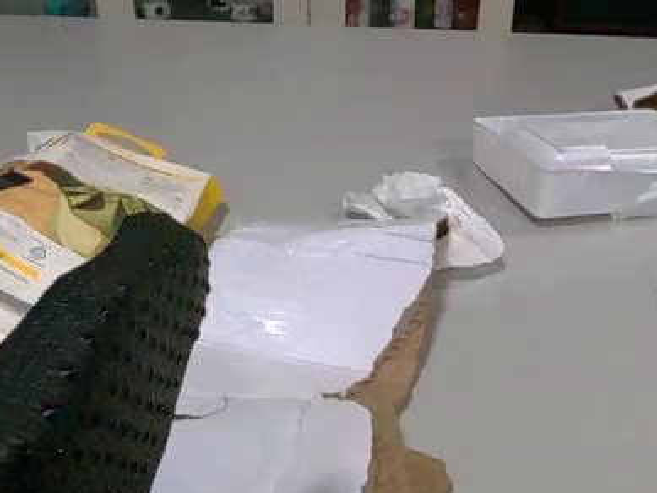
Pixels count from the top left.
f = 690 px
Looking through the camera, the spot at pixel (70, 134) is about 0.373 meters away.
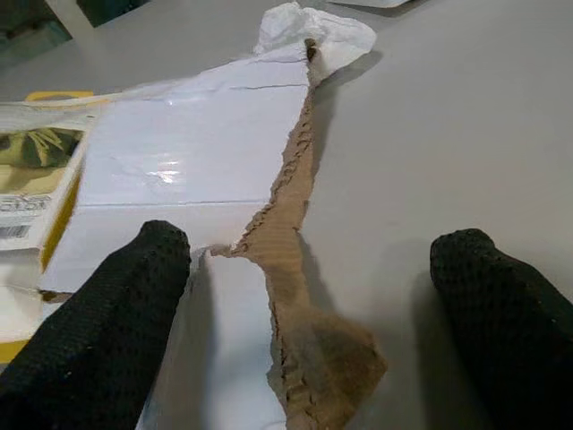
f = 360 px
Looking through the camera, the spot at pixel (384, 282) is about 0.110 meters away.
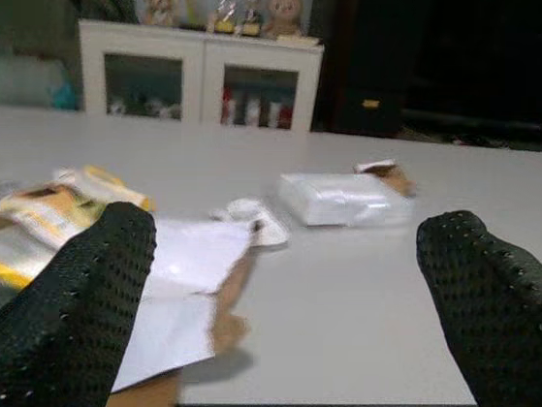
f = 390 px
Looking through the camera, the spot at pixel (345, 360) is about 0.286 meters away.
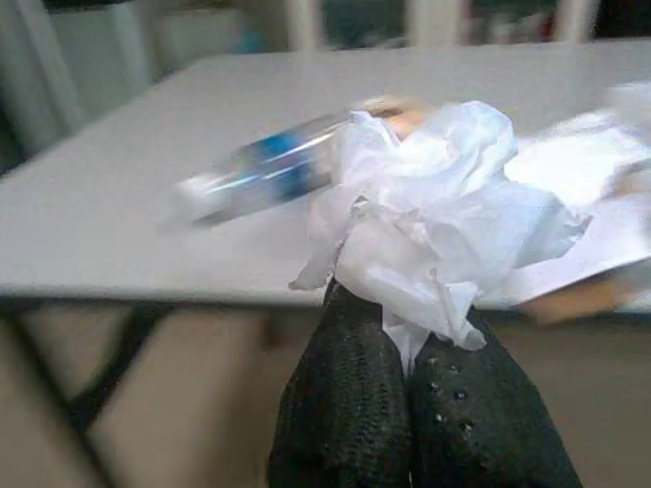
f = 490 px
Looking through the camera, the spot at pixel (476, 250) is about 0.073 meters away.
